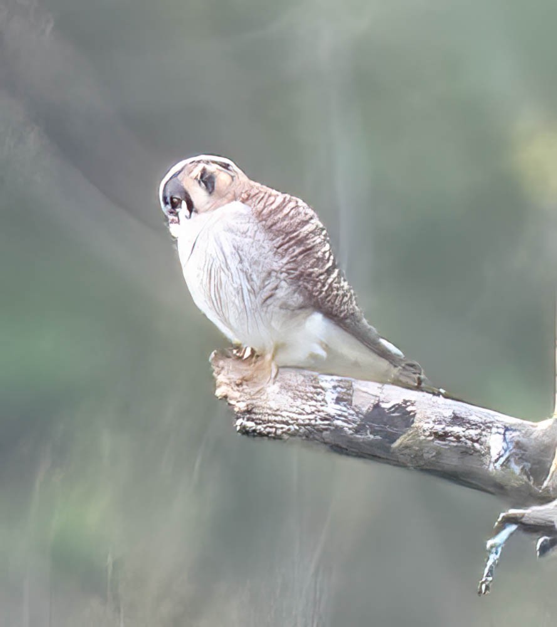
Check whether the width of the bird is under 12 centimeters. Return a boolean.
true

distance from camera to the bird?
about 64.9 centimeters

